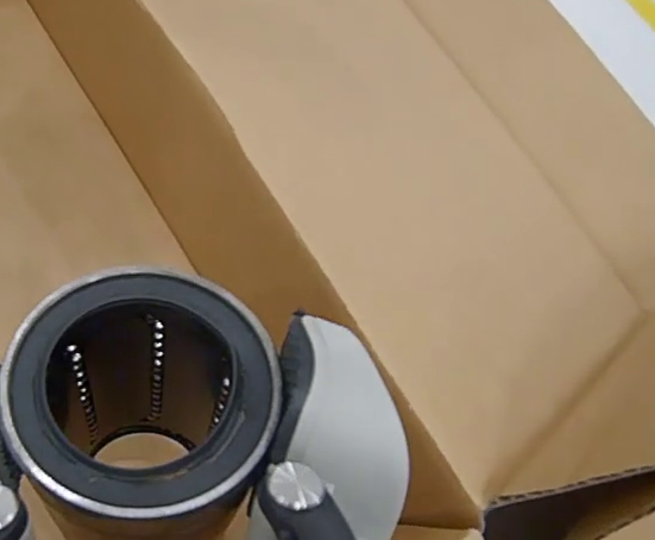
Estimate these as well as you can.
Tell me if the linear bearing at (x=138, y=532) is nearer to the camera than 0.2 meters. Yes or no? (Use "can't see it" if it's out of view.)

yes

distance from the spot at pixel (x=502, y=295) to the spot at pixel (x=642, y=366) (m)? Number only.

0.066

